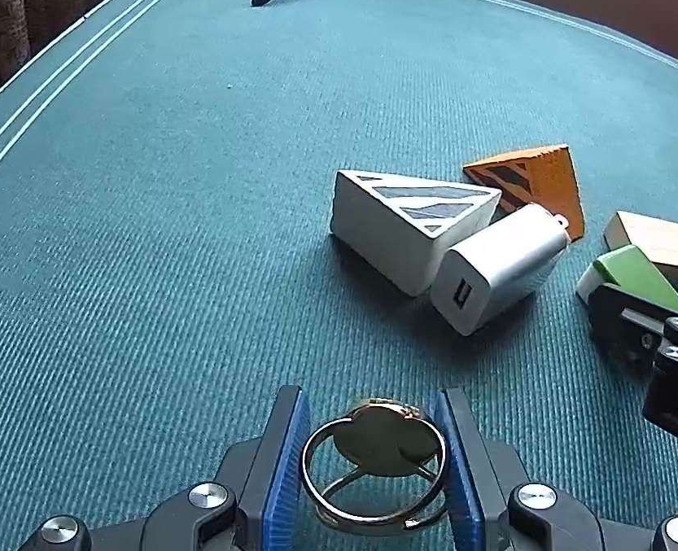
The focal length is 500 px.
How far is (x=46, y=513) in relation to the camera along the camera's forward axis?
110 millimetres

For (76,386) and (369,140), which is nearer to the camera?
(76,386)

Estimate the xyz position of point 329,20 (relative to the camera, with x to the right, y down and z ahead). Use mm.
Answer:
(-9, -184, 330)

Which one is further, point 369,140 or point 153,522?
point 369,140

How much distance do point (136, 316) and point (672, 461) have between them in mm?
191

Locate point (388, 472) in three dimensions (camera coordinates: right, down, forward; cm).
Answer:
(1.2, 4.9, 11.7)

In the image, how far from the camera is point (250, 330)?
0.519ft

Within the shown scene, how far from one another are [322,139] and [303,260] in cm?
7.6

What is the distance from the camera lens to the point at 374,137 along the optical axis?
0.235 m

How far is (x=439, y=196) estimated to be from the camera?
0.163 metres

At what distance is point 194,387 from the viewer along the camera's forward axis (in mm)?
143

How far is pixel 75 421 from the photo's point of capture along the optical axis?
0.423ft

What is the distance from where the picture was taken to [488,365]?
0.159m

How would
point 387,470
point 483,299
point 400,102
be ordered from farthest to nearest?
point 400,102
point 483,299
point 387,470

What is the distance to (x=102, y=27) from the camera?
0.302m

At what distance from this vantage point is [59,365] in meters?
0.140

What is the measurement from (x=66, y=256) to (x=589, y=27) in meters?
0.527

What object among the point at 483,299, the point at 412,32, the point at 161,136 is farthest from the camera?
the point at 412,32

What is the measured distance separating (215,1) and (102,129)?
191 millimetres

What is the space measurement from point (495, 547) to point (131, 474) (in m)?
0.098

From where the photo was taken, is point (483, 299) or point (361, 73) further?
point (361, 73)

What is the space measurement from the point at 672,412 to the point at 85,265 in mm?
188

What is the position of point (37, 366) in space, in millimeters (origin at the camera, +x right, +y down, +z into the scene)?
(-96, 29, 138)
